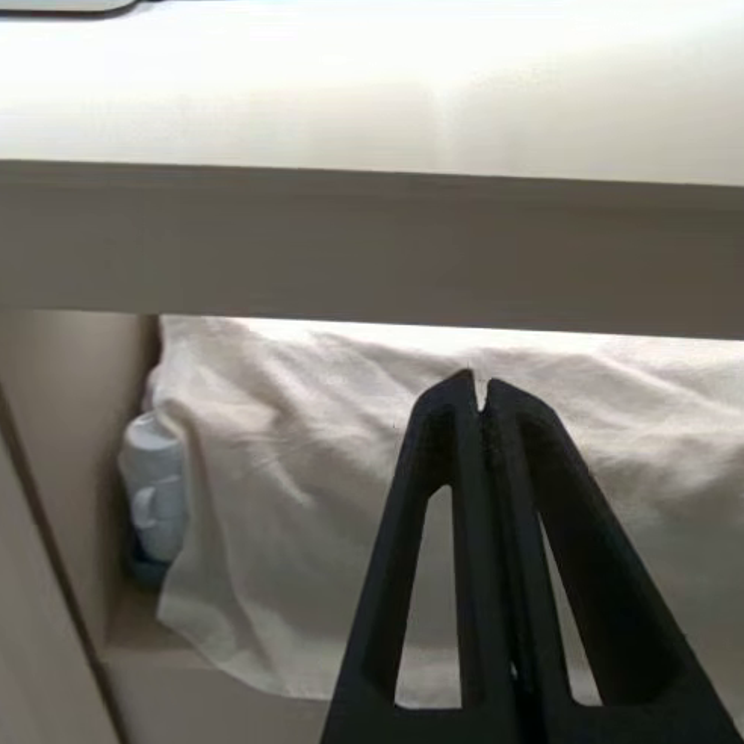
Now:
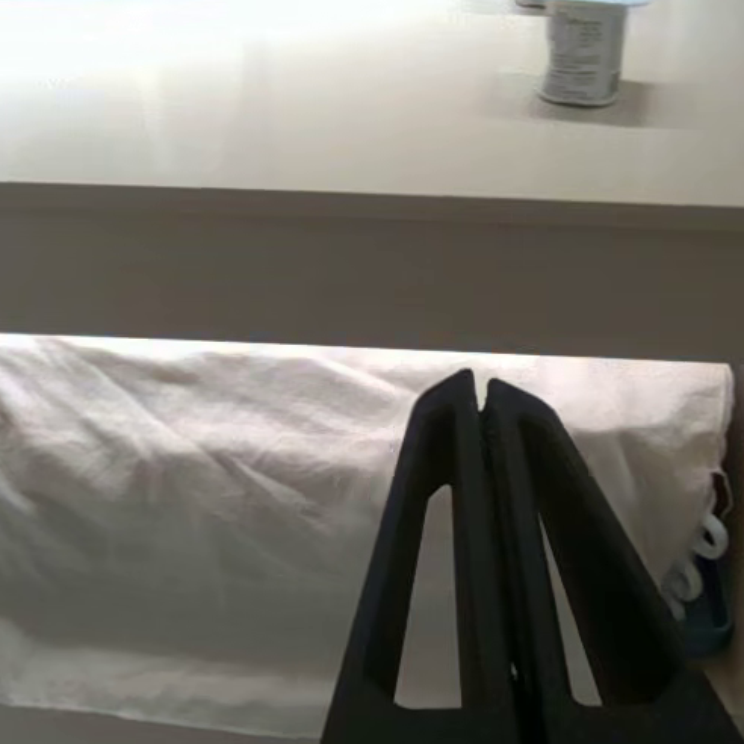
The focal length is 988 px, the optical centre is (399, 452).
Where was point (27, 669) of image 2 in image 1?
[297, 661]
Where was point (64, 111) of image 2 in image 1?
[473, 108]
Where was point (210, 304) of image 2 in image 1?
[631, 298]
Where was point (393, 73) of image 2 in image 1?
out of view
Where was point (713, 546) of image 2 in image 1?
out of view
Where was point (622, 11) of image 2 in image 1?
out of view
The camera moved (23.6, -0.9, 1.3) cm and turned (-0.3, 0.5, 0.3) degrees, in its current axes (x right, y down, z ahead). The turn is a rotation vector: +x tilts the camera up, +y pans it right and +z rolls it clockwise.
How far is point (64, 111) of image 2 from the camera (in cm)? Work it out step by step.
Same point in image 1: (473, 108)
Lens distortion: small
Without the rotation = (473, 108) rotated by (0.3, -0.5, -0.3) degrees = (463, 102)
Shift in x = 463 − 64 = 399 px
Pixels from centre = 463 − 399 = 64 px
Depth = (focal length × move right − pixels from centre × move ahead) / shift = (988 × 23.6 − 64 × 1.3) / 399 = (23316.8 − 83.2) / 399 = 23233.6 / 399 = 58.2 cm
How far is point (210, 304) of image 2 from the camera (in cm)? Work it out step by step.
Same point in image 1: (631, 298)
Lens distortion: small
Without the rotation = (631, 298) rotated by (0.3, -0.5, -0.3) degrees = (621, 292)
Shift in x = 621 − 210 = 411 px
Pixels from centre = 621 − 399 = 222 px
Depth = (focal length × move right − pixels from centre × move ahead) / shift = (988 × 23.6 − 222 × 1.3) / 411 = (23316.8 − 288.6) / 411 = 23028.2 / 411 = 56.0 cm
